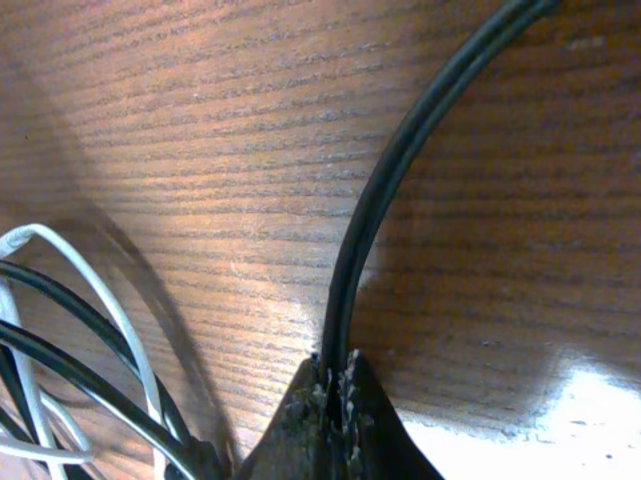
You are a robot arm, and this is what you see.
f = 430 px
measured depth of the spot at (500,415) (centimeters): 8
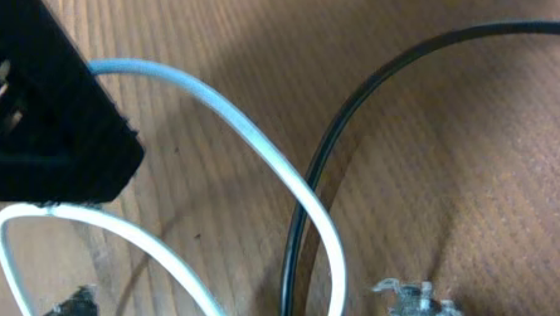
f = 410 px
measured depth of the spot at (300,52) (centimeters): 18
